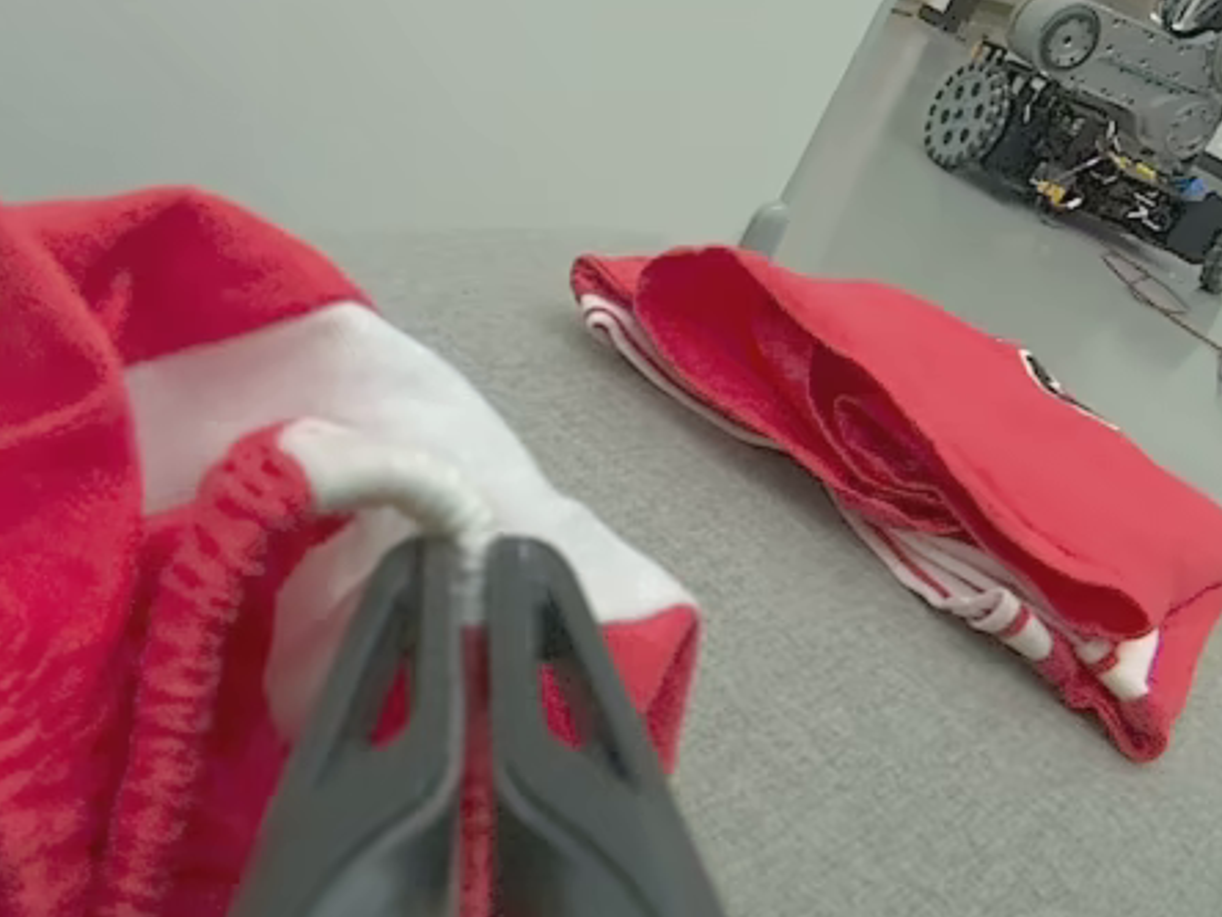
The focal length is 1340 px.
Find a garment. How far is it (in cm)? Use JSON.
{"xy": [1022, 516], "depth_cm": 33.8}
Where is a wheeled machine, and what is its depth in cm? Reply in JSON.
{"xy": [1083, 103], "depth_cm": 255.8}
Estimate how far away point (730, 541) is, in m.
0.33
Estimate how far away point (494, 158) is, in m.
0.86
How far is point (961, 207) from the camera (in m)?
2.50
